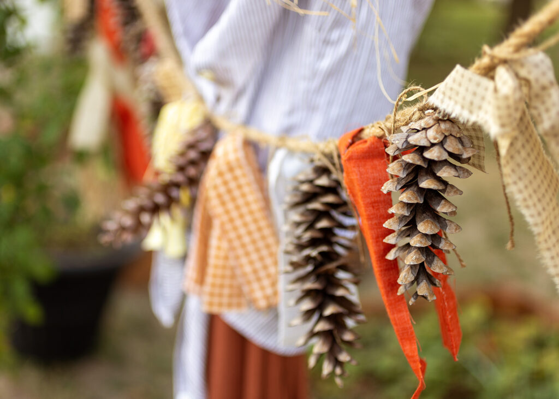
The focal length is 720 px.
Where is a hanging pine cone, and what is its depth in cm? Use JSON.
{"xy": [323, 266], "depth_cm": 49.6}
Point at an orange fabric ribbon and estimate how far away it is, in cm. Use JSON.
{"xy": [374, 233], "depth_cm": 44.3}
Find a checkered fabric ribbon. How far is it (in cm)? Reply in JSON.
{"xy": [233, 234], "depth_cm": 58.8}
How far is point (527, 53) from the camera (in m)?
0.38
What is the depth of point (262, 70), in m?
0.57
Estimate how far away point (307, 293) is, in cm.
50.0
